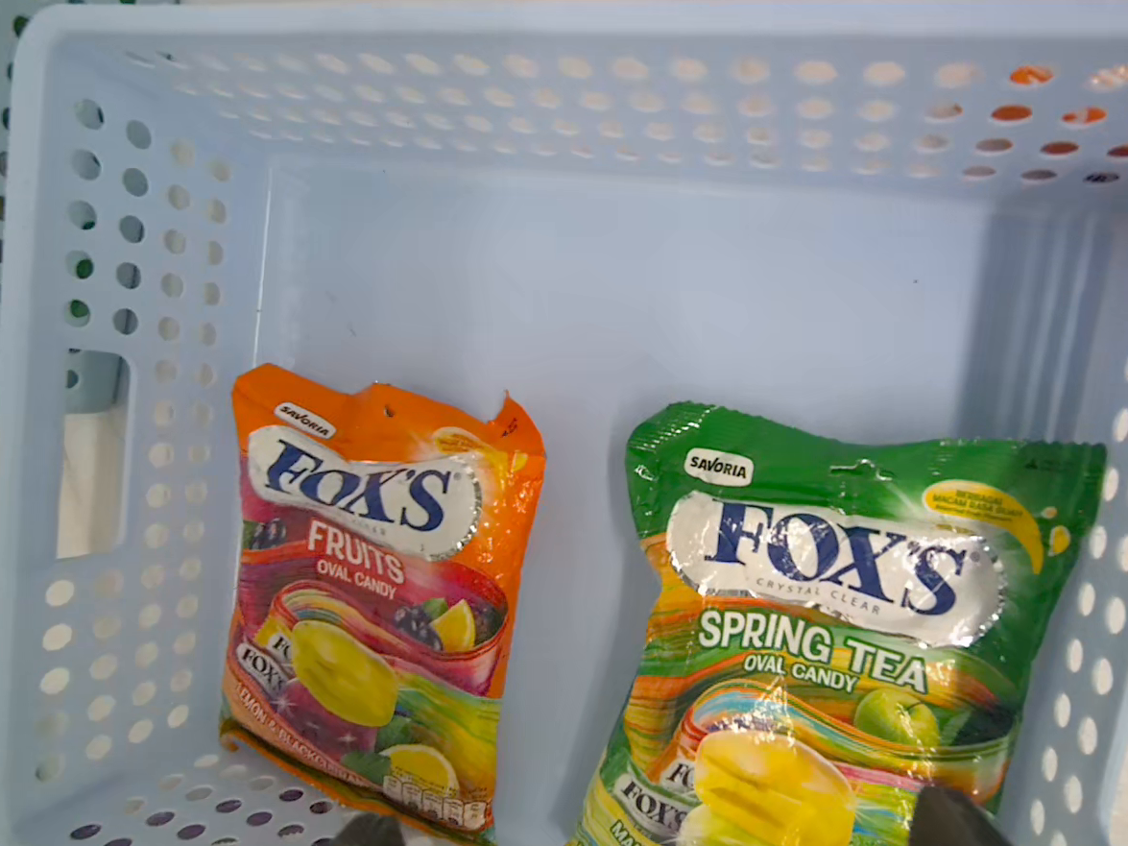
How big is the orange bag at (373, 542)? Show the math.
Actual size: about 14.4 cm
Opposite edges: (340, 797), (394, 388)
Size in the image = sqrt((394 - 340)^2 + (797 - 388)^2) = 413 px
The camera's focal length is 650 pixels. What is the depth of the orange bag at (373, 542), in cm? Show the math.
Depth = focal length * actual size / size in the image = 650 * 14.4 / 413 = 22.7 cm
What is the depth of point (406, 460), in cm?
21.6
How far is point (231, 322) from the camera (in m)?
0.253
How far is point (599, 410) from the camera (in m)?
0.227
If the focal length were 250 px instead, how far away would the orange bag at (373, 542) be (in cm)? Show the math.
Depth = focal length * actual size / size in the image = 250 * 14.4 / 413 = 8.7 cm
